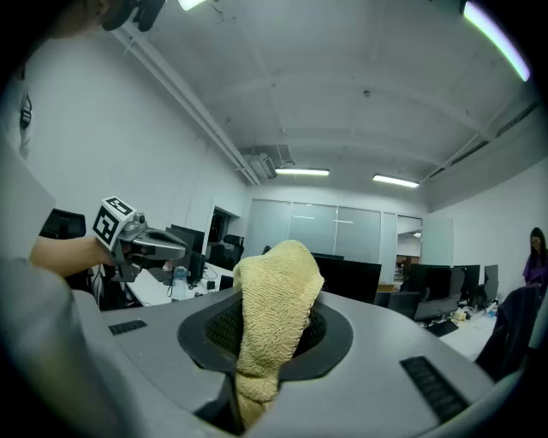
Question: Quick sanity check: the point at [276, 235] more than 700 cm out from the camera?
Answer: no

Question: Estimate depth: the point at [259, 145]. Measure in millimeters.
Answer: 2852 mm.

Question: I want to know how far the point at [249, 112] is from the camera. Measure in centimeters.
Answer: 210.9 cm or so.

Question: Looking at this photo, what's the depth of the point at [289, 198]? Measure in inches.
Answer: About 135.8 in.

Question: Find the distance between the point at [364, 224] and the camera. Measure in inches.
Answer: That's 112.4 in.

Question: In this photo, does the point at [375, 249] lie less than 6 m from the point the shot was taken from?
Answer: yes

